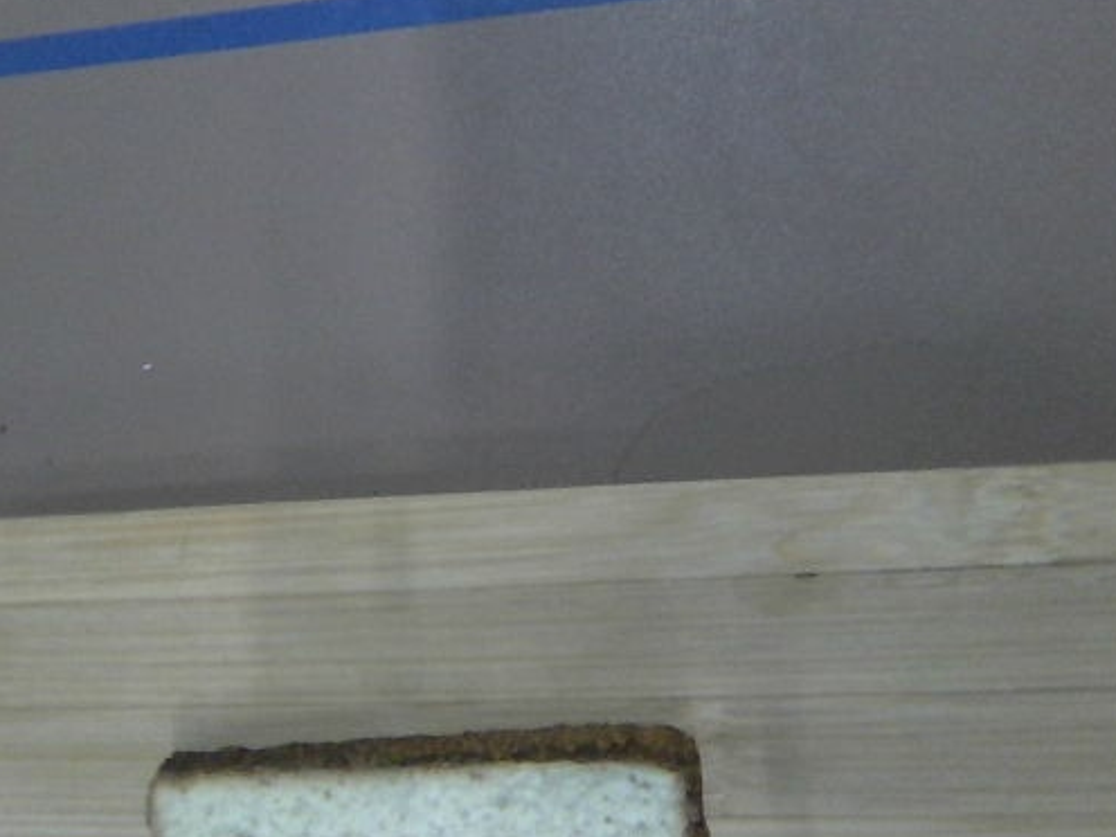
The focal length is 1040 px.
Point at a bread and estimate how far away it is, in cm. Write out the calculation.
Position in the image: (568, 820)
Endpoints: (151, 822), (703, 822)
Size in pixels = 703 - 151 = 552 px
Physical size ≈ 11.0 cm
Depth = focal length × physical size / size in pixels = 1040 × 11.0 / 552 = 20.7 cm
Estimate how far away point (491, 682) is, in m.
0.213
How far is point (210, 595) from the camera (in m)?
0.227
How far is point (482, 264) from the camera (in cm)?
24.4
